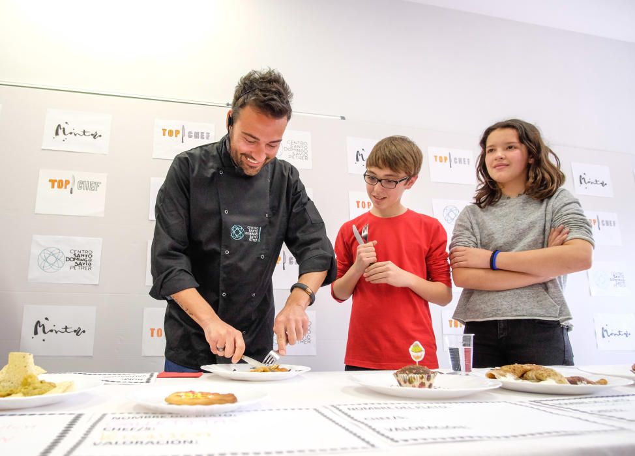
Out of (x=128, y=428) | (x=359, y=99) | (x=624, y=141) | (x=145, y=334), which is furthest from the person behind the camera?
(x=624, y=141)

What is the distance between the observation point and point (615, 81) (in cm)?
344

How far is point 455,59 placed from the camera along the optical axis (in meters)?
3.13

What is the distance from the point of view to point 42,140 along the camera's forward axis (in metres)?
2.22

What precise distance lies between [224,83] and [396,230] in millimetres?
1424

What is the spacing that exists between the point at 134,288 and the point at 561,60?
327 centimetres

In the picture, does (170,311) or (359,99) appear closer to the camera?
(170,311)

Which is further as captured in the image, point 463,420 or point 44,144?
point 44,144

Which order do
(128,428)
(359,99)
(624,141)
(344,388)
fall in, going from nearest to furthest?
(128,428) < (344,388) < (359,99) < (624,141)

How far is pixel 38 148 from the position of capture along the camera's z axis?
2207 millimetres

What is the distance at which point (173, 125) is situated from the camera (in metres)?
2.42

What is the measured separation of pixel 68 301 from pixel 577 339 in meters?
2.88

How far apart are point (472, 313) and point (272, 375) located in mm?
798

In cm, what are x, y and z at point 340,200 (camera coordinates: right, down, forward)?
(13, -15, 261)

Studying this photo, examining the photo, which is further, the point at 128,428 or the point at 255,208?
the point at 255,208

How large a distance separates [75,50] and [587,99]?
3.37 m

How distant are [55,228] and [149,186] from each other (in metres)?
0.47

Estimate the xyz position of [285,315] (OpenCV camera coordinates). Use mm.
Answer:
(-89, 243, 1267)

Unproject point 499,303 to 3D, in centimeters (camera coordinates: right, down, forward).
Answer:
(59, 25, 148)

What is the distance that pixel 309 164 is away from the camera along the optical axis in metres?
2.59

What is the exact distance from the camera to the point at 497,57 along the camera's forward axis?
10.6ft

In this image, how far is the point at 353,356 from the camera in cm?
164

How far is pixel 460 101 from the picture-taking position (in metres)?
3.07
